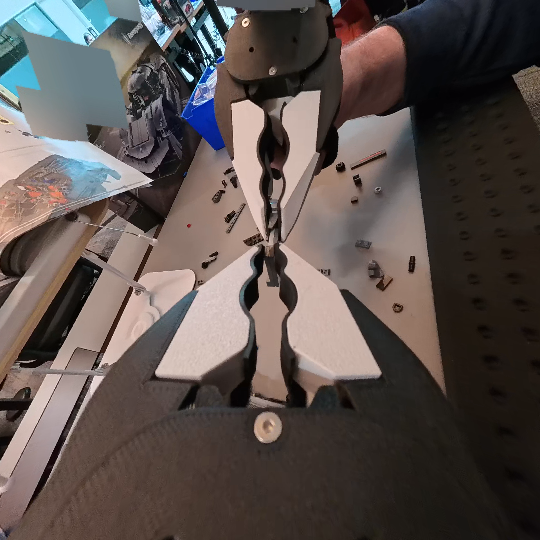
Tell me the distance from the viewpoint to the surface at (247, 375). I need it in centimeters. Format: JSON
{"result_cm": 7.7}
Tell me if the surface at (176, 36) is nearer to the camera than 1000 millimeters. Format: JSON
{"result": false}
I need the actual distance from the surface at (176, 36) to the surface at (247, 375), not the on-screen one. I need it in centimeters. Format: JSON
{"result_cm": 340.3}
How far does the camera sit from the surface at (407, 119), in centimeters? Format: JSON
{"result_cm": 32.1}
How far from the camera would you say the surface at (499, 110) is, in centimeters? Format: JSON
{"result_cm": 24.3}
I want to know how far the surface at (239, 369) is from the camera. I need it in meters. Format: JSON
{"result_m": 0.070}
